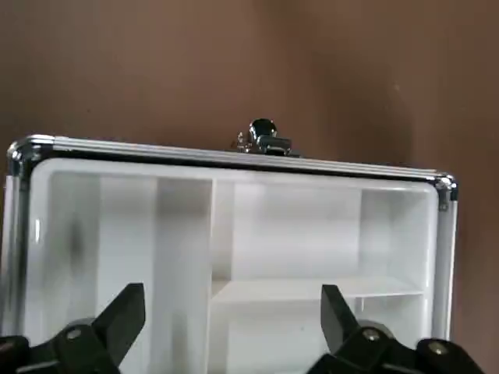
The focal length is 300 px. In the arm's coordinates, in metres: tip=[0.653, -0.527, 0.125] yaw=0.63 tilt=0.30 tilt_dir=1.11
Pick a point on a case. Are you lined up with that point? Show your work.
Case: pixel (232, 238)
Where the gripper would land: (222, 269)
Gap right in the picture: about 0.008 m
Gap up in the picture: about 0.021 m
Picture right, in the arm's axes = (cos(yaw), sin(yaw)) = (cos(0.63), sin(0.63)) = (0.808, 0.589)
Picture up, in the arm's axes = (-sin(yaw), cos(yaw)) = (-0.589, 0.808)
Move = gap right * picture right + gap up * picture up = 0.008 * (0.808, 0.589) + 0.021 * (-0.589, 0.808) = (-0.006, 0.022) m
Goal = tip + move = (0.653, -0.527) + (-0.006, 0.022) = (0.647, -0.505) m
Distance to move = sqrt((-0.006)^2 + 0.022^2) = 0.023 m
Lined up (within 0.02 m)? 0.023 >= 0.02, so no
